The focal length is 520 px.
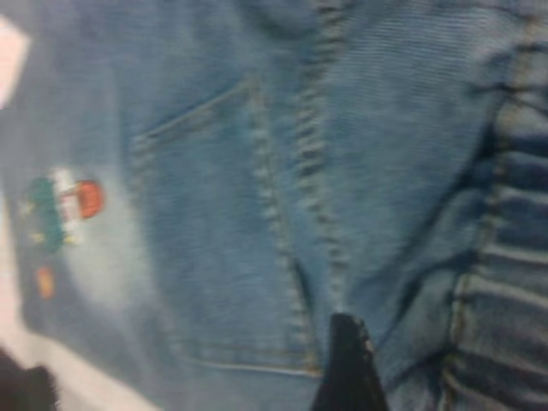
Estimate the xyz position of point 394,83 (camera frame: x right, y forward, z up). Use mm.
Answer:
(37, 154, 37)

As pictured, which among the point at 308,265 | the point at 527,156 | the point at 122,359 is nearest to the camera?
the point at 527,156

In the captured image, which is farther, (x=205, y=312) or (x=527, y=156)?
(x=205, y=312)

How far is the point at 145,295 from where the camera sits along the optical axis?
297 millimetres

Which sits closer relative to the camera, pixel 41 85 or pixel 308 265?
pixel 308 265

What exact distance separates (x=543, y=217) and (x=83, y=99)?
271 millimetres

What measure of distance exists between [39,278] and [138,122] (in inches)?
9.06

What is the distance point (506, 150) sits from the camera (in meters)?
0.133

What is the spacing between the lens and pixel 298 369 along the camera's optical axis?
208 millimetres

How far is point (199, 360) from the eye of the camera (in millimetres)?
263

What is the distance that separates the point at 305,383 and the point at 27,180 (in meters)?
0.315

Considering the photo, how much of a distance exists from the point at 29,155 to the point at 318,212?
0.308 metres

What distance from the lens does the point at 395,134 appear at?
0.515ft

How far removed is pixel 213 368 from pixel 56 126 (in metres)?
0.209

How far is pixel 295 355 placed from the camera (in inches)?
8.18

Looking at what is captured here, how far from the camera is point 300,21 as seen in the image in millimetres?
178

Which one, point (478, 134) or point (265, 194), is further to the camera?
point (265, 194)

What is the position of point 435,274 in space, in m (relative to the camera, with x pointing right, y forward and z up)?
(0.048, 0.153, -0.019)

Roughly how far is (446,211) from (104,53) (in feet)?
0.718

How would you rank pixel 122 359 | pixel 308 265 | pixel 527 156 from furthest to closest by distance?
pixel 122 359, pixel 308 265, pixel 527 156

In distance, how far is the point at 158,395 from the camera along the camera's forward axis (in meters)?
0.304

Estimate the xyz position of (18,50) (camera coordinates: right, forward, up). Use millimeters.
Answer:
(-187, 390, 119)

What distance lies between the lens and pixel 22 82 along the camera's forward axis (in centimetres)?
39.5
